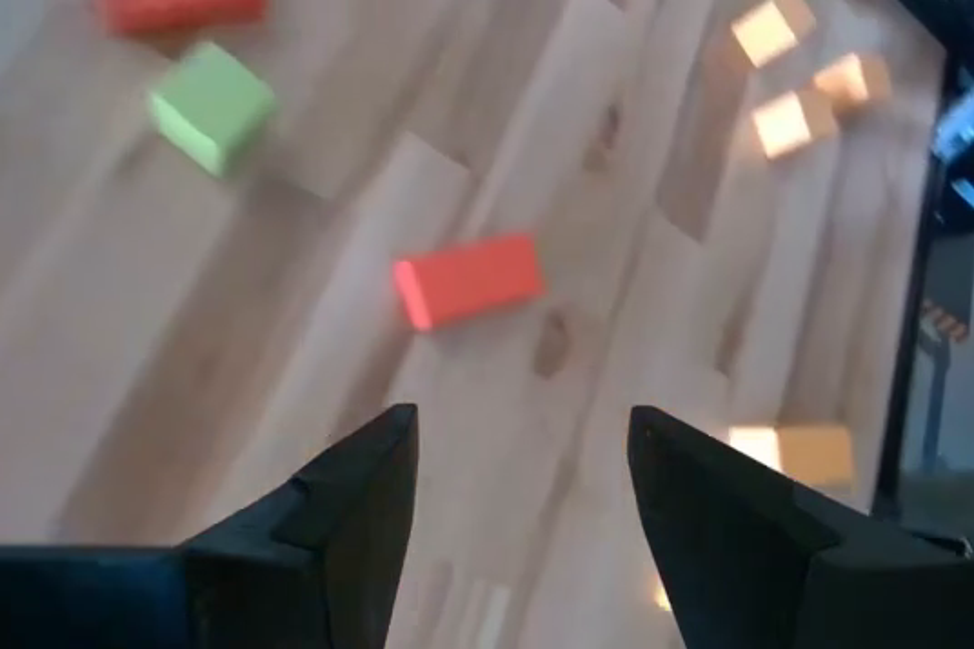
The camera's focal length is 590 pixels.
Question: If a tool must reach the light green cube @ (211, 102) from the side facing the red block @ (473, 279), is that left or right, from the camera's view?
Answer: Right.

Question: If you extend the line from the light green cube @ (211, 102) through the red block @ (473, 279) beyond the red block @ (473, 279), does it keep heading left or right horizontally?
Answer: Right.

